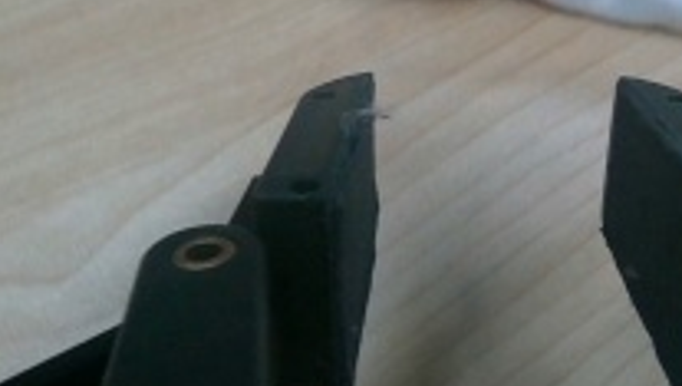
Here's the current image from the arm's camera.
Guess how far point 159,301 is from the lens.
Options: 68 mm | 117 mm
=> 68 mm
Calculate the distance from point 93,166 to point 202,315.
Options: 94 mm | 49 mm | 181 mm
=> 94 mm
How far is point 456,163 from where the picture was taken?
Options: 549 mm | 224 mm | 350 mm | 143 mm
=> 143 mm
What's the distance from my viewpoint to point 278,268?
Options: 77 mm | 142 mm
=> 77 mm
